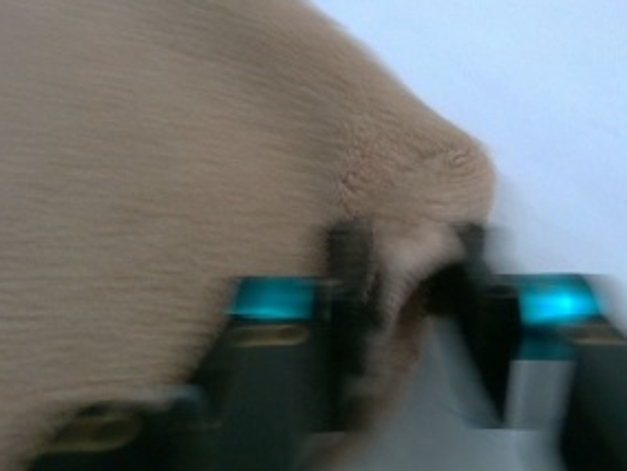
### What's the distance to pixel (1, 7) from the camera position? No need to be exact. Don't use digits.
Eighteen centimetres.

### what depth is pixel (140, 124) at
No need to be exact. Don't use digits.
Fourteen centimetres.

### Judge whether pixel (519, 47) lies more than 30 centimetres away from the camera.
No.

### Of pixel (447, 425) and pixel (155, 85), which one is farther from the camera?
Pixel (155, 85).

